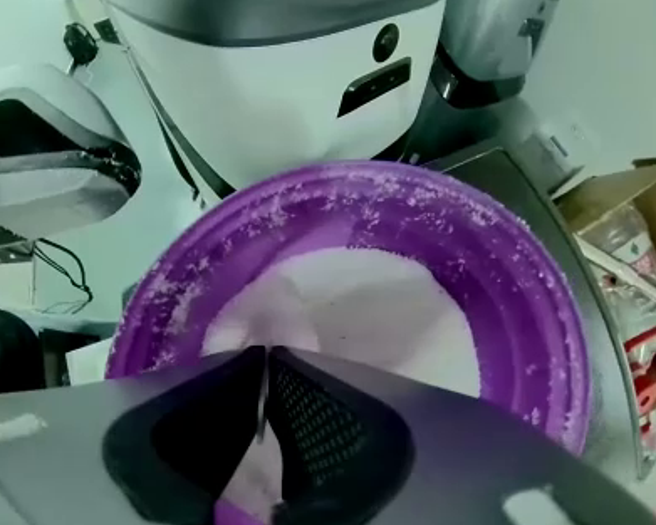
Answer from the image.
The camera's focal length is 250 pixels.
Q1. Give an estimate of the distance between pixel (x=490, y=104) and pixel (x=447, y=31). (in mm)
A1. 347mm

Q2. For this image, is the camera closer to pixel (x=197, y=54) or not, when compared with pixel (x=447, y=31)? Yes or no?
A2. yes

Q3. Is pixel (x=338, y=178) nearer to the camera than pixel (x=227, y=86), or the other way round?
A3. pixel (x=338, y=178)

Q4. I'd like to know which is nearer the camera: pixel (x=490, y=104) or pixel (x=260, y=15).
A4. pixel (x=260, y=15)

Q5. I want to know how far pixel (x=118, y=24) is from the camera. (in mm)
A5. 181mm

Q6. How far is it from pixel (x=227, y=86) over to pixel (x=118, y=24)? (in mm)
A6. 232mm

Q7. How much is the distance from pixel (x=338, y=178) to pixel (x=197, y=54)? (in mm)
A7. 235mm

